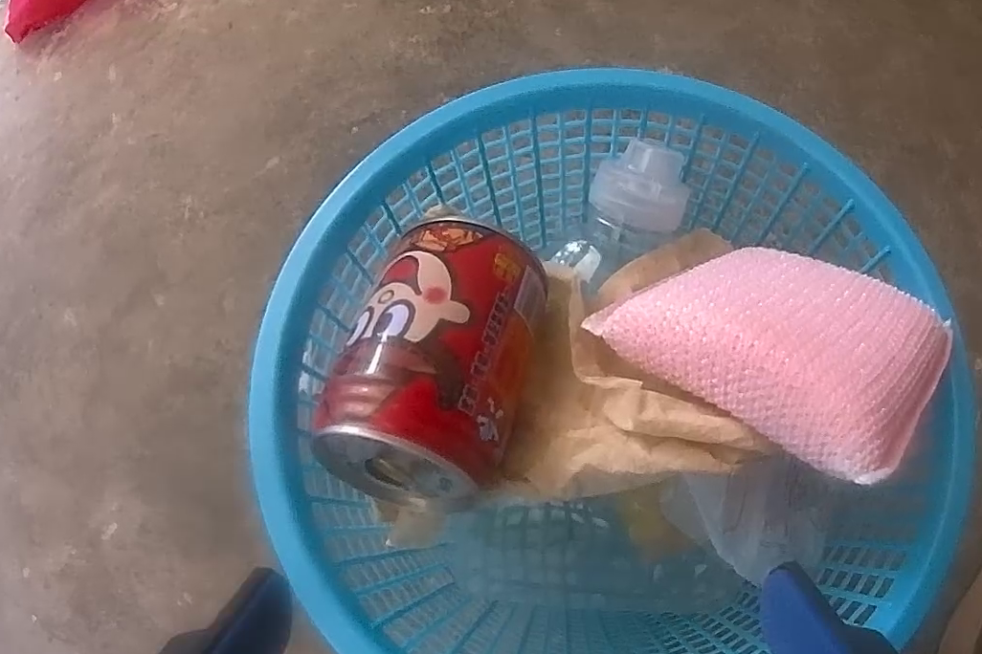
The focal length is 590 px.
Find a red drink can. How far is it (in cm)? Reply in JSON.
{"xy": [415, 413], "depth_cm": 16.5}
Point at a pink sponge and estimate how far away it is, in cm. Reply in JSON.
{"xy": [814, 353], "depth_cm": 15.0}
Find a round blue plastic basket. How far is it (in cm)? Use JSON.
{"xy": [526, 638], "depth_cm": 23.1}
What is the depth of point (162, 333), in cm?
41.2
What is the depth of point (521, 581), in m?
0.26
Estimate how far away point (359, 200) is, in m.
0.19
